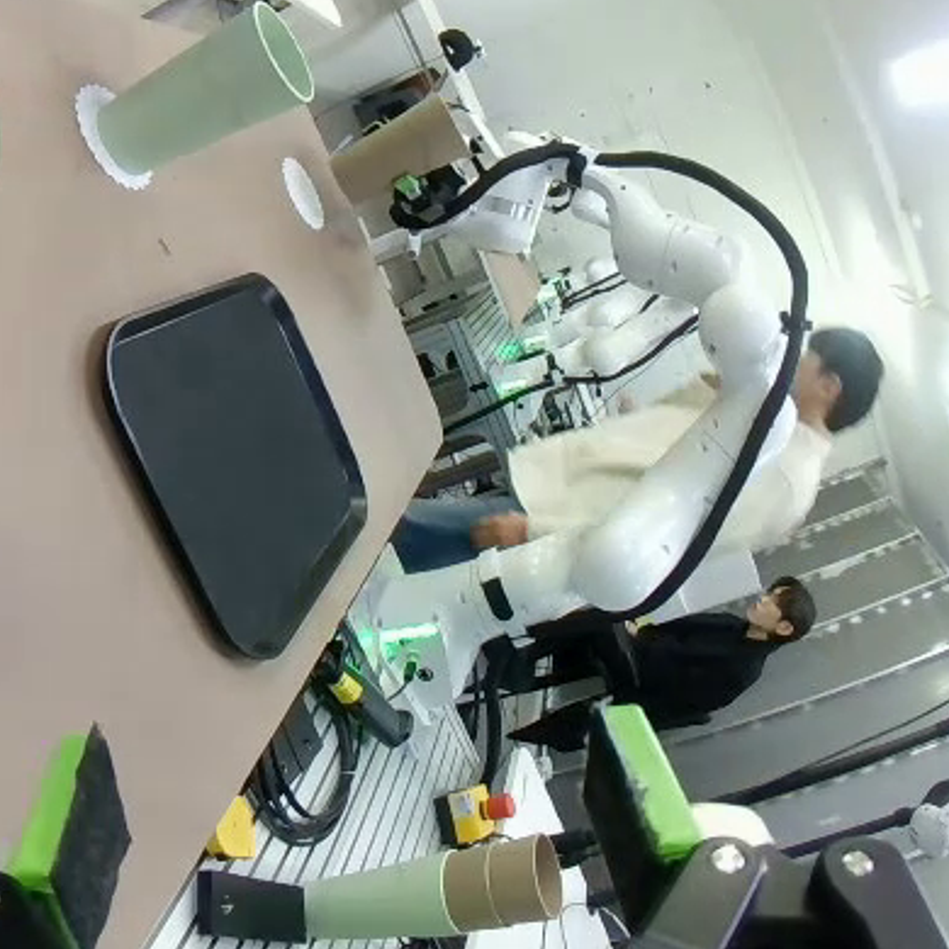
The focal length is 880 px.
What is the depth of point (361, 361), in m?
1.023
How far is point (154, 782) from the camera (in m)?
0.470
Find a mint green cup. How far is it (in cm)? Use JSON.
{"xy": [244, 74], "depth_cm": 59.1}
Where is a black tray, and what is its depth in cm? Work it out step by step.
Pixel: (212, 385)
Opposite edges: (173, 305), (310, 604)
Apparent span = sqrt((310 - 173)^2 + (604 - 305)^2) = 329 px
Physical span: about 25.8 cm
Distance from the camera = focal length * physical span / apparent span = 880 * 25.8 / 329 = 69.0 cm
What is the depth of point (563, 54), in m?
4.396
